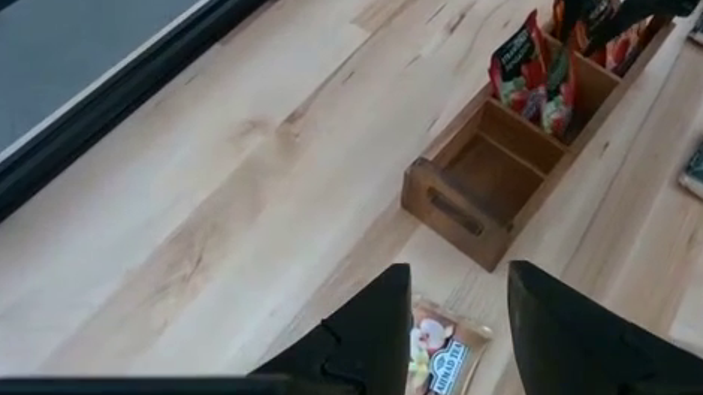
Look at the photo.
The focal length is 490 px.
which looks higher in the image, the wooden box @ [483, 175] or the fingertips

The wooden box @ [483, 175]

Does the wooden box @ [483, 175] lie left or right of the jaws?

Right

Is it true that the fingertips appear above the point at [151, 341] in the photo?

Yes

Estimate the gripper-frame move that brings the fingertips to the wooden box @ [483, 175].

Right: 0.035 m, down: 0.045 m and forward: 0.238 m

